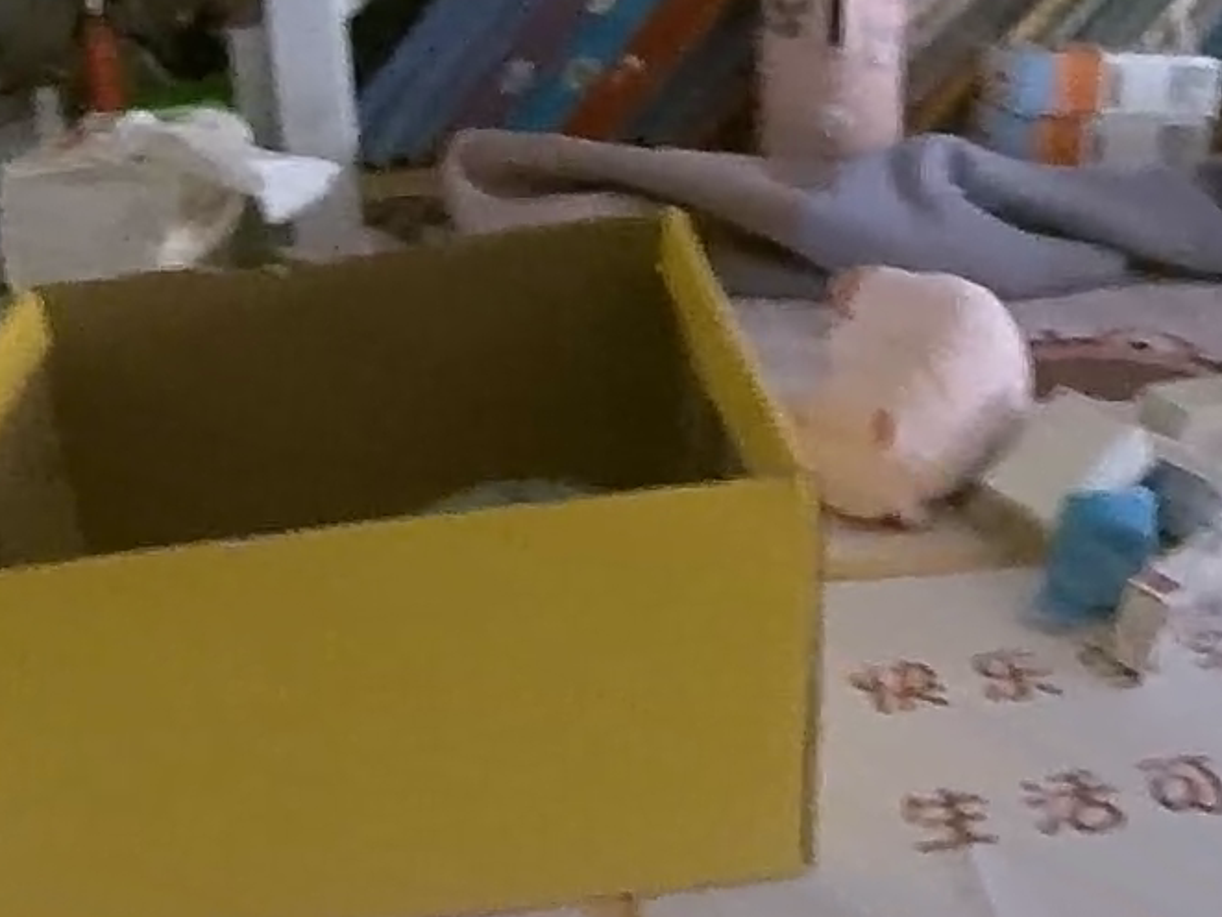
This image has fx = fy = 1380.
Starting from the centre of the picture, which direction leads toward the yellow box near 145,638, right or left?
left

In a smallest-to-largest lineup, would putting the pink plush toy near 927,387 after the yellow box near 145,638 be a mistake?
yes

If the yellow box near 145,638 and the pink plush toy were moved into a crowded drawer, which would need the smaller clear patch, the pink plush toy or the yellow box near 145,638?
the pink plush toy

